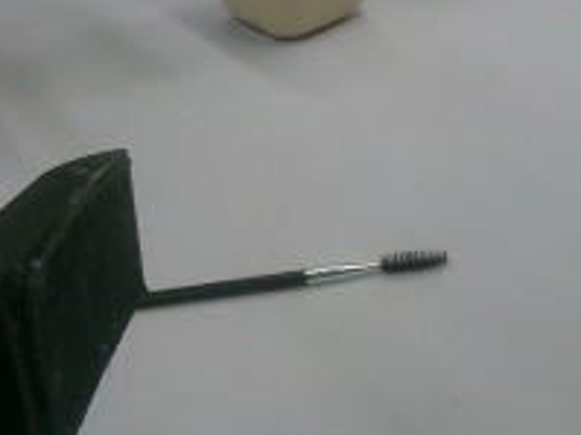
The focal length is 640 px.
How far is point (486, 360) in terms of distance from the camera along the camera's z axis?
0.215 meters

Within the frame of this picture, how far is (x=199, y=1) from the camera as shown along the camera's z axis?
1.599ft

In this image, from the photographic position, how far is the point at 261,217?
286mm

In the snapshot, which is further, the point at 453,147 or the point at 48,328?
the point at 453,147

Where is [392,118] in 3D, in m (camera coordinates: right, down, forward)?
(0.055, -0.054, 0.338)

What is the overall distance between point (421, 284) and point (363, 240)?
0.035m

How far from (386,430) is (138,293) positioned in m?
0.123

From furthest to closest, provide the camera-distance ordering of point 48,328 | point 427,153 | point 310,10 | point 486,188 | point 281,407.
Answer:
point 310,10 > point 427,153 > point 486,188 > point 281,407 > point 48,328

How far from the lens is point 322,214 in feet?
0.932

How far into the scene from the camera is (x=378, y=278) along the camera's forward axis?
0.822ft

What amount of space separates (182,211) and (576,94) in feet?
0.724

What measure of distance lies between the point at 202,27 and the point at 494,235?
278 mm

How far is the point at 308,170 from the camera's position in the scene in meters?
0.309

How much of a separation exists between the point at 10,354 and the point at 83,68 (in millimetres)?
381

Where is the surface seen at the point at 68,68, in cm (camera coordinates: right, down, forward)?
(-14.4, -9.7, 42.1)

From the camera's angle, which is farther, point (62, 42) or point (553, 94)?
point (62, 42)

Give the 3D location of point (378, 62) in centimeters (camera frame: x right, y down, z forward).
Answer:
(5.5, -9.6, 38.7)

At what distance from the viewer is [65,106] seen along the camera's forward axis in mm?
382

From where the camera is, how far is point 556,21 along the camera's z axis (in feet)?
1.340

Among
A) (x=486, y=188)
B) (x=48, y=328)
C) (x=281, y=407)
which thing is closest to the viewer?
(x=48, y=328)

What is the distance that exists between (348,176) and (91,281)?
8.89 inches

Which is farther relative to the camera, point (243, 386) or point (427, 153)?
point (427, 153)

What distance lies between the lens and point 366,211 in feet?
0.924
